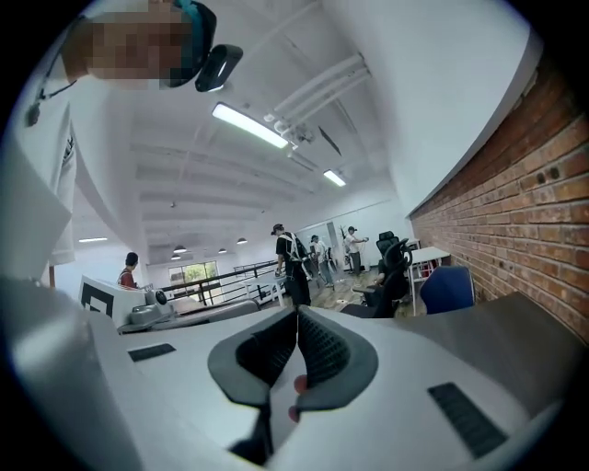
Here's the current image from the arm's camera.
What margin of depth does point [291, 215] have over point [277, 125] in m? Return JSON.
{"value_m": 4.61}

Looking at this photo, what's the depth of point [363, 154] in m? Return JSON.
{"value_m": 3.27}

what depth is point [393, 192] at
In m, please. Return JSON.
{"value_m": 4.11}

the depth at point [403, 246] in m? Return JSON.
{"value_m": 0.83}

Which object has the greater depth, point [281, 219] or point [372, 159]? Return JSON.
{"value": "point [281, 219]"}

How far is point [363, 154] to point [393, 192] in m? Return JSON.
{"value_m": 1.86}

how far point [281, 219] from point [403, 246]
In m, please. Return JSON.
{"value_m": 5.66}

